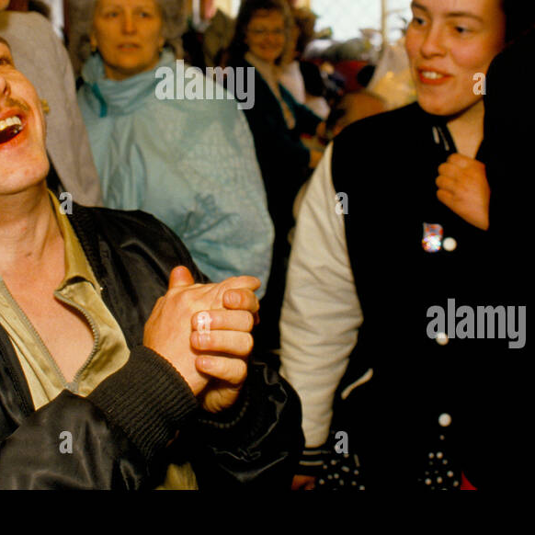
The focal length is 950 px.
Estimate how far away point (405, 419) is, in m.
1.278
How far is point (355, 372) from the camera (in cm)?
135.9
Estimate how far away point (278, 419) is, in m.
1.010
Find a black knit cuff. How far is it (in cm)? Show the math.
Position in the image: (145, 401)
Edge pixels: (122, 366), (172, 439)
Size in the image = sqrt((172 - 122)^2 + (439 - 366)^2) = 88 px
Physical size: about 8.1 cm
Depth = focal length * physical size / size in the image = 950 * 8.1 / 88 = 87.4 cm
